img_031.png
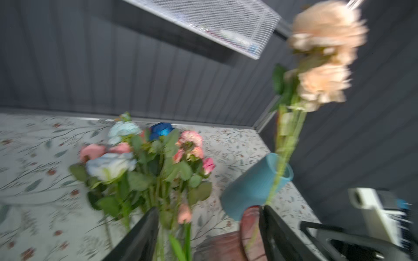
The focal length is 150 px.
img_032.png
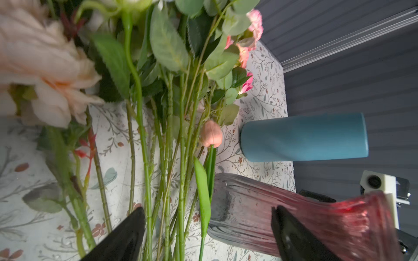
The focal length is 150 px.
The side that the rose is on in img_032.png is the left.
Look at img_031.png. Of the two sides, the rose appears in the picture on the left.
